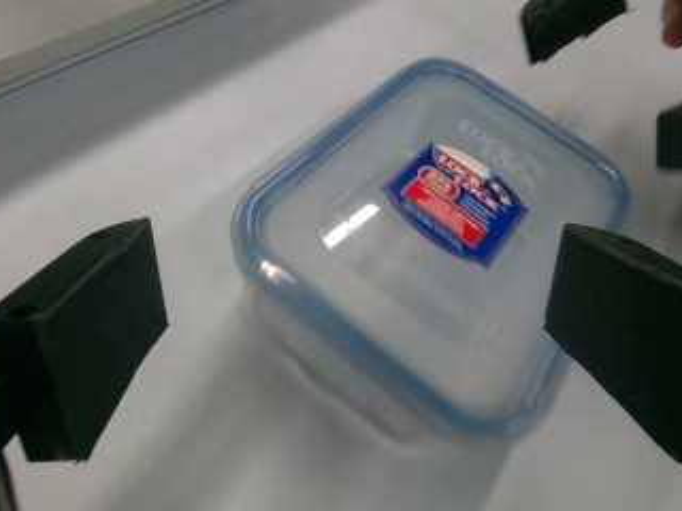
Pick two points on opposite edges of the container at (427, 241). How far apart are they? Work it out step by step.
True size ≈ 12.3 cm
Edges: (334, 392), (526, 105)
Size in pixels = √((526 − 334)² + (392 − 105)²) = 345 px
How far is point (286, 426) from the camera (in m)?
0.144
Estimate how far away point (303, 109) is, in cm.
22.2
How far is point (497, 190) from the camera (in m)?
0.144
